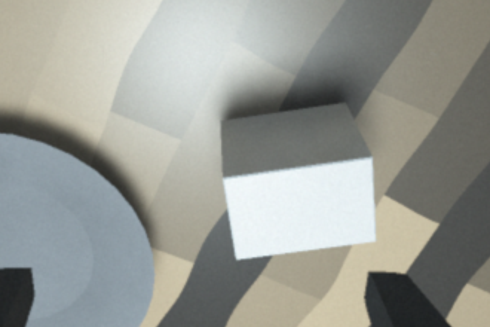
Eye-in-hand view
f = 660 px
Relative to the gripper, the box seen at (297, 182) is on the right.
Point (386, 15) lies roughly 28 cm from the fingertips.
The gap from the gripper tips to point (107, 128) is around 28 cm.
